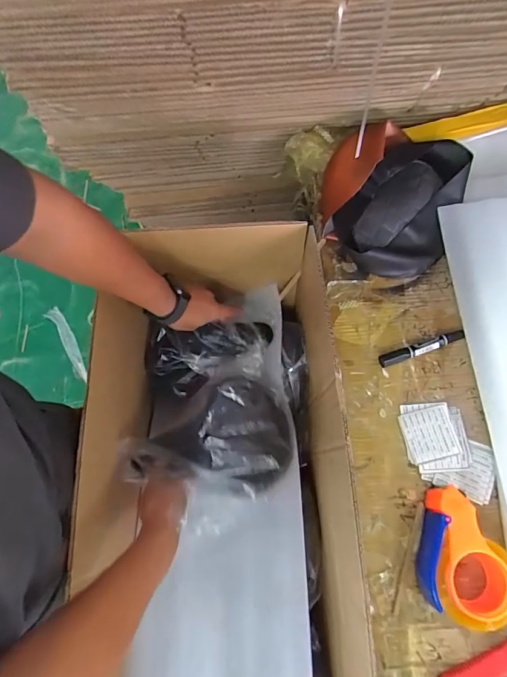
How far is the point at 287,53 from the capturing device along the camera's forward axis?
0.587 m

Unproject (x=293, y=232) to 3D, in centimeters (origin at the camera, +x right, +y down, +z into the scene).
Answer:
(5.8, -15.5, 59.5)

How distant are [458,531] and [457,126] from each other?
0.643 metres

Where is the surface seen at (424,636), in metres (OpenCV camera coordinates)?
(0.226, 0.393, 0.538)

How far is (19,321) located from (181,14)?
136.2 cm

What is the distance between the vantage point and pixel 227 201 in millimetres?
971

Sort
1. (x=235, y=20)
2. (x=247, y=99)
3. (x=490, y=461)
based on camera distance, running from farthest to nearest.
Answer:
(x=247, y=99)
(x=490, y=461)
(x=235, y=20)

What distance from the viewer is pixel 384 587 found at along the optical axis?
55.1cm

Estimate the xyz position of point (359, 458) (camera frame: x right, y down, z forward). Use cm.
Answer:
(15.8, 17.7, 60.3)

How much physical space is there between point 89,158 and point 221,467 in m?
0.652

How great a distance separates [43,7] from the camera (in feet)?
1.683

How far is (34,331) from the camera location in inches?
61.55

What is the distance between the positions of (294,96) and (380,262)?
30.2 centimetres

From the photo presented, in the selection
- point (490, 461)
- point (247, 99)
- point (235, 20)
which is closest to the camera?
point (235, 20)

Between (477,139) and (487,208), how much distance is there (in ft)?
0.424

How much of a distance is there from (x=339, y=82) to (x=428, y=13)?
140mm

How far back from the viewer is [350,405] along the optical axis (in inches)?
24.63

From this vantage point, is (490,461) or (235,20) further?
(490,461)

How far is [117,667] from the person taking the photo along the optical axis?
1.247ft

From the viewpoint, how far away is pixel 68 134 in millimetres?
723

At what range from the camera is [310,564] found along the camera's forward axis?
2.176 ft

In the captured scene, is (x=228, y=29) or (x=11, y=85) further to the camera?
(x=11, y=85)

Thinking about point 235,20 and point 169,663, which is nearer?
point 235,20
